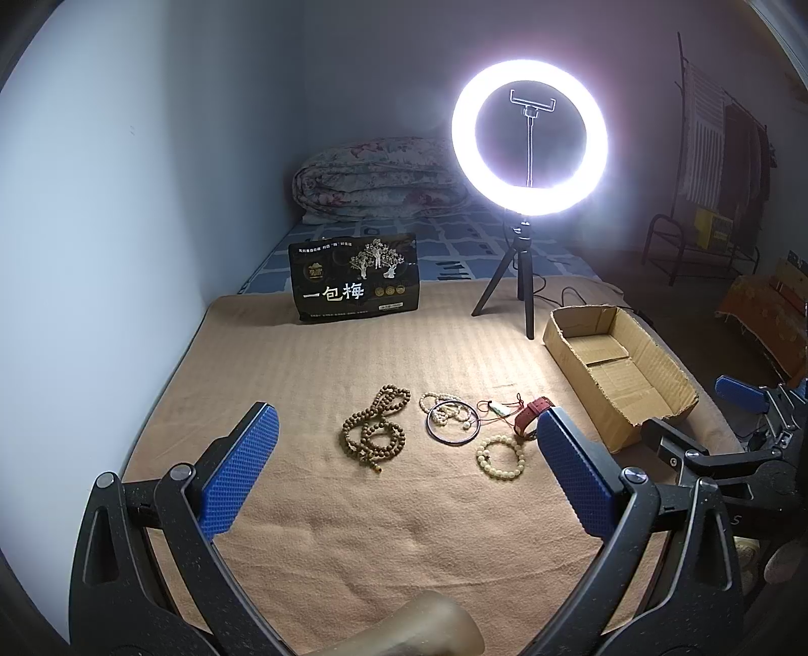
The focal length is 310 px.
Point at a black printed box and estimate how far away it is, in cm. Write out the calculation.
Location: (341, 276)
Edges: (292, 282), (417, 271)
Size in pixels = sqrt((417 - 292)**2 + (282 - 271)**2) = 125 px
True size ~ 23.6 cm
Depth = focal length * true size / size in pixels = 310 * 23.6 / 125 = 58.5 cm
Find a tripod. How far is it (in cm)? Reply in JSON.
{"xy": [520, 247], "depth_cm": 51.0}
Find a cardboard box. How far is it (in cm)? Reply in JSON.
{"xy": [621, 374], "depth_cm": 42.6}
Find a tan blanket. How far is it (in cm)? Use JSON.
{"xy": [329, 543], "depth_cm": 25.3}
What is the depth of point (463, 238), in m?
1.011
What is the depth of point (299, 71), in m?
1.103
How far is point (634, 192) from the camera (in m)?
1.576
